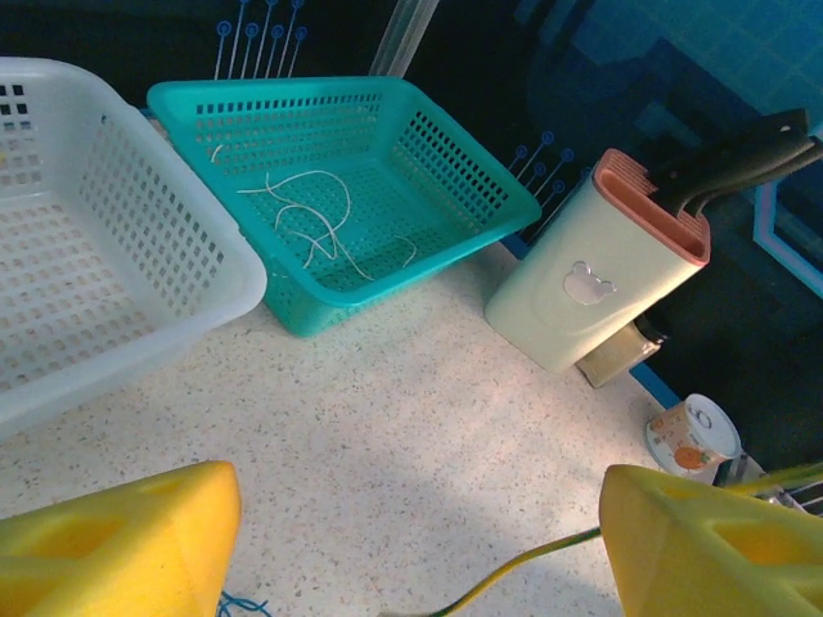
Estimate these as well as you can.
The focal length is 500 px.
With the gripper fixed, is moving the knife block at (612, 253) to the right what it would take to align them? Return a boolean. Answer: False
Using the knife block at (612, 253) as the anchor, say whether the white basket at (126, 262) is right or left of it in the image. Answer: Left.
